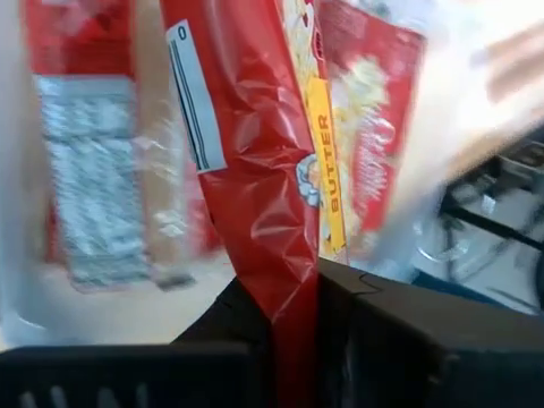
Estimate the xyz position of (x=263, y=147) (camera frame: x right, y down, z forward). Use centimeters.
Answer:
(-0.2, -1.1, 7.2)

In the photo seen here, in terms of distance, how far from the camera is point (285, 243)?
7.2 centimetres

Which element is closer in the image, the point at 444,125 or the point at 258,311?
the point at 258,311

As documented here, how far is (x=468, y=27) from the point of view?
329mm

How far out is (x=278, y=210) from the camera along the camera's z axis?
7.2 centimetres

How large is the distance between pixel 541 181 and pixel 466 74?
134 millimetres

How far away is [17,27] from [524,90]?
45.7cm

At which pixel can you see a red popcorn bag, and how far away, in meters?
(264,159), 0.072 meters

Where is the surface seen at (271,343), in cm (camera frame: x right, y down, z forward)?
(0.0, 2.6, 6.9)

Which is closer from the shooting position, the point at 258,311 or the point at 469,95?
the point at 258,311

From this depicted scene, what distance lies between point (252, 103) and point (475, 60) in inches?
13.96

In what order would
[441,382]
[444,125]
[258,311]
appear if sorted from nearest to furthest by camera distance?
1. [441,382]
2. [258,311]
3. [444,125]

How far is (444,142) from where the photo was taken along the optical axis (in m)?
0.37

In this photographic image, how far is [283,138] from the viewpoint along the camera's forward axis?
0.07m

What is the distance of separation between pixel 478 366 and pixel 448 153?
15.20 inches

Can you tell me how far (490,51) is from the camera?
13.96 inches

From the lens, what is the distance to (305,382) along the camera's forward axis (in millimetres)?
74

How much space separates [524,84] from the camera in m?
0.40
